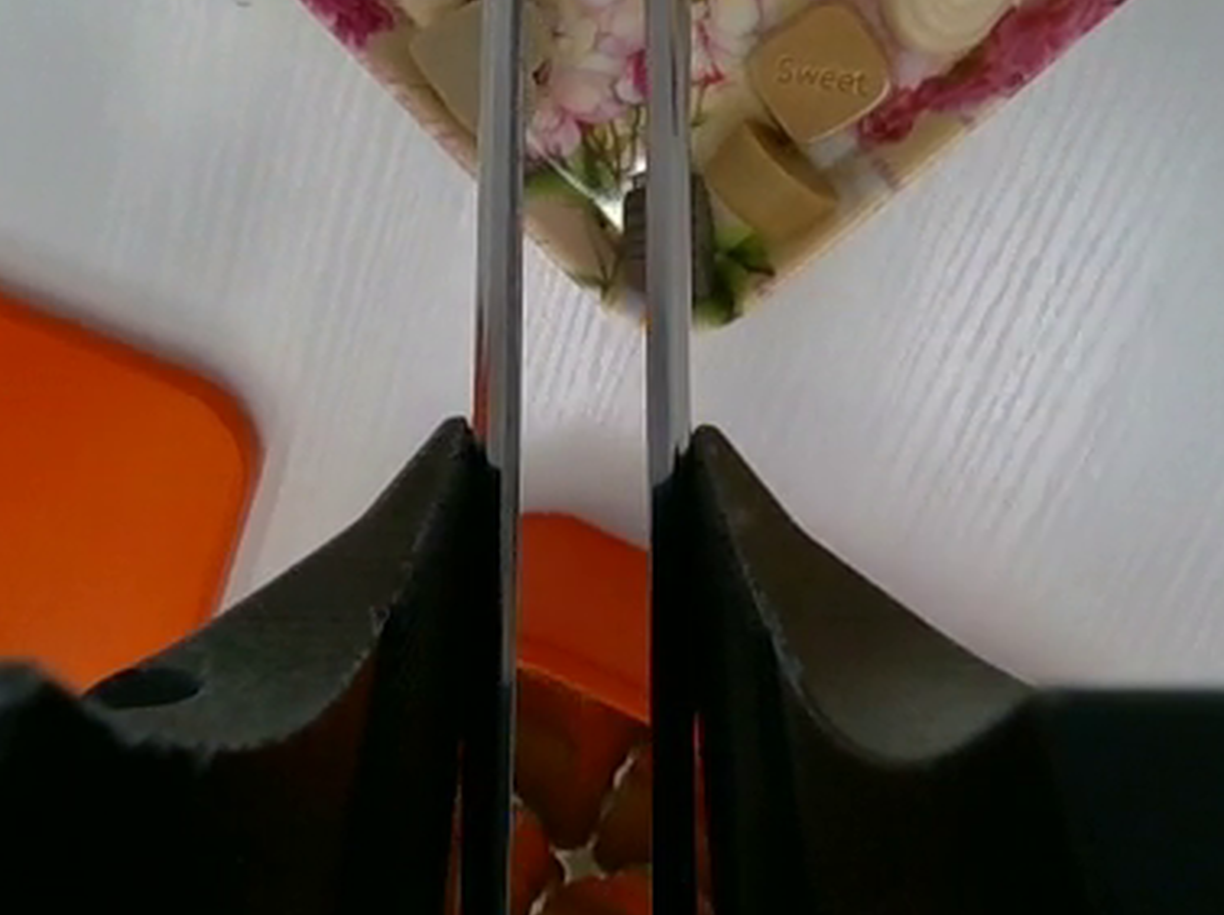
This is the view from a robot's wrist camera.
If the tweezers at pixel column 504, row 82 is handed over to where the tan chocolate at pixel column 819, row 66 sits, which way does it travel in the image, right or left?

right

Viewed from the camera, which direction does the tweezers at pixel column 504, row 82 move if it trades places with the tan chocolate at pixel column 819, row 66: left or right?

right

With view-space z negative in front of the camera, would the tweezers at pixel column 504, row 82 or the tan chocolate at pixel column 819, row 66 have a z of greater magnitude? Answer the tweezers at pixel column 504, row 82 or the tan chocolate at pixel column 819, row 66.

the tan chocolate

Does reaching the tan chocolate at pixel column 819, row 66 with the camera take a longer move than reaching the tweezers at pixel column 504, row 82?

yes

